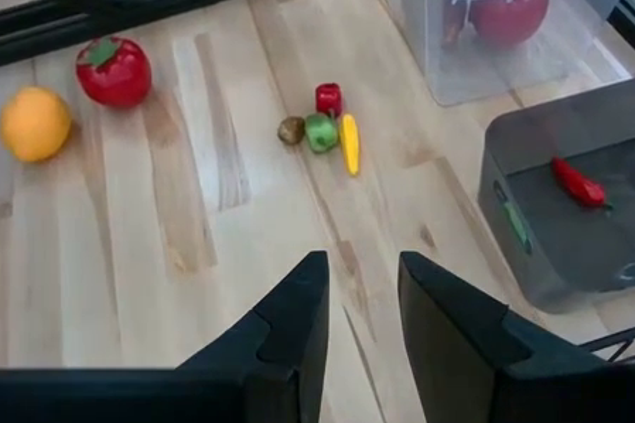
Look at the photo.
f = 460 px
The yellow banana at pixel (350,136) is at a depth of 0.418 m.
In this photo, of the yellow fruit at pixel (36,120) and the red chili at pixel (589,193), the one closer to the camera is the red chili.
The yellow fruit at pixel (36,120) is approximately 0.064 m in width.
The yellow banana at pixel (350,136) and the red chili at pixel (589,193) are 0.203 m apart.
